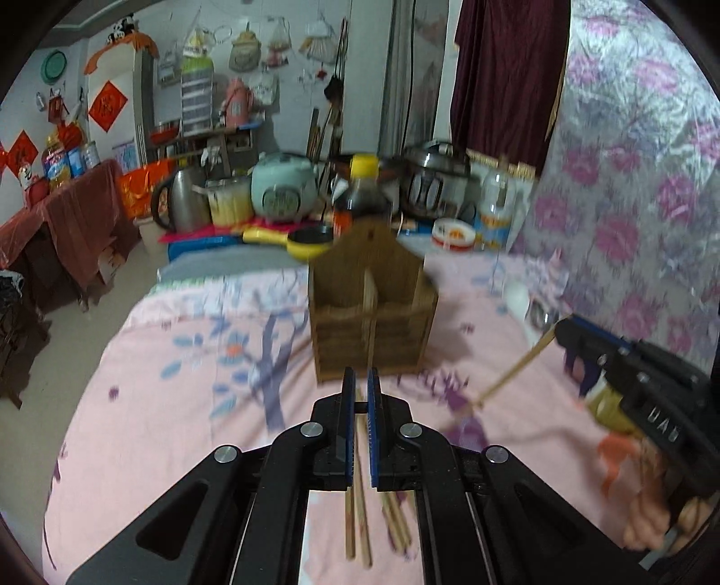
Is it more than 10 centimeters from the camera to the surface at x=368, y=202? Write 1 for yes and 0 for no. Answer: 1
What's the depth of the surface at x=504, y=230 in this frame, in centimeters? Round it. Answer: 68 centimeters
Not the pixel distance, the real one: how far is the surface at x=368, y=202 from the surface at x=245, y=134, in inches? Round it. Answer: 72 inches
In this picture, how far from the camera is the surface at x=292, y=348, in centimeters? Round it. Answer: 39 centimeters
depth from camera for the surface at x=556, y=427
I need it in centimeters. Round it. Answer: 28 centimeters
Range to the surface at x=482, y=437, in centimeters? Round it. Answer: 29 centimeters
